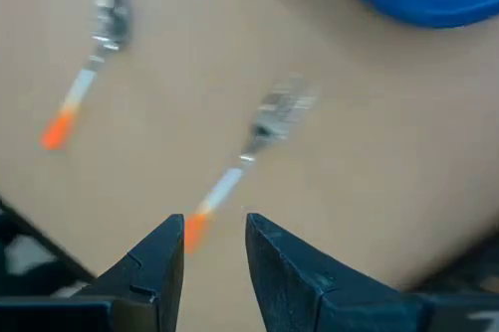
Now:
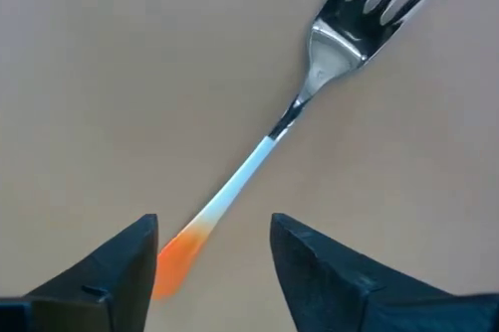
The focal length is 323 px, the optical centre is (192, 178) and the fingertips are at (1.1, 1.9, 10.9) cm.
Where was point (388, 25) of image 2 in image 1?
[291, 121]
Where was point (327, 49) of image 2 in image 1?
[263, 129]
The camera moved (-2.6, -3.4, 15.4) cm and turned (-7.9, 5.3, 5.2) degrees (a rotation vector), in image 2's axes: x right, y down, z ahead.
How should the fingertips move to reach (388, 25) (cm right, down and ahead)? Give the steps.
In image 1: (291, 121)
Lens distortion: small
With the camera's turn undone = (291, 121) rotated by (7.9, -5.3, -5.2) degrees = (254, 68)
Disparity in x = 254 − 388 = -134 px
Pixels from centre = 254 − 192 = 62 px
Depth = (focal length × move right − pixels from centre × move ahead) / disparity = (323 × (-2.6) − 62 × 15.4) / (-134) = (-839.8 − 954.8) / (-134) = -1794.6 / (-134) = 13.4 cm
Right of the camera ≈ 8.3 cm
Down from the camera ≈ -6.5 cm
Offset = (right, down, depth) − fingertips = (8.3, -6.5, 13.4) − (1.1, 1.9, 10.9) = (7.2, -8.4, 2.5) cm
If I closed now, would that point be between the fingertips? no
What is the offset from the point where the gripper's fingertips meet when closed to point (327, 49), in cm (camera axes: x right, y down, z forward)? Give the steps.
In image 1: (263, 129)
Lens distortion: small
With the camera's turn undone = (263, 129) rotated by (7.9, -5.3, -5.2) degrees = (227, 78)
Disparity in x = 227 − 327 = -100 px
Pixels from centre = 227 − 192 = 35 px
Depth = (focal length × move right − pixels from centre × move ahead) / disparity = (323 × (-2.6) − 35 × 15.4) / (-100) = (-839.8 − 539) / (-100) = -1378.8 / (-100) = 13.8 cm
Right of the camera = (x − centre x) × depth / focal length = (327 − 192) × 13.8 / 323 = 5.8 cm
Down from the camera = (y − centre y) × depth / focal length = (49 − 178) × 13.8 / 323 = -5.5 cm
Offset = (right, down, depth) − fingertips = (5.8, -5.5, 13.8) − (1.1, 1.9, 10.9) = (4.7, -7.4, 2.9) cm
If I closed now, would that point be between the fingertips? no
